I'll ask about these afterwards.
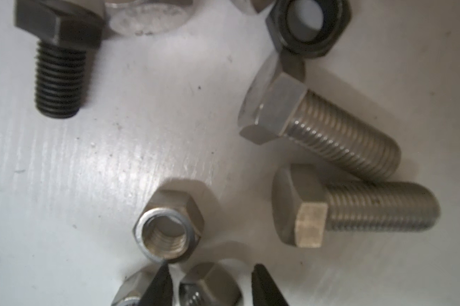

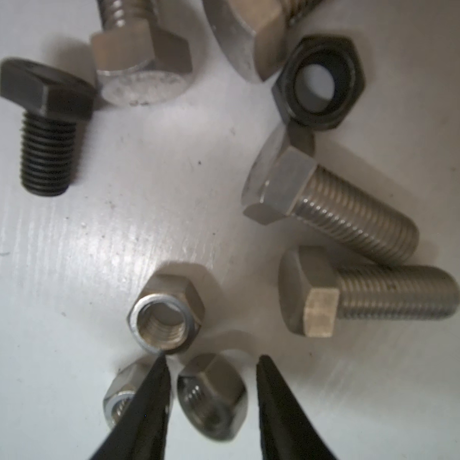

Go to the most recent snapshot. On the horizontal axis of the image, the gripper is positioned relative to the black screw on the right.
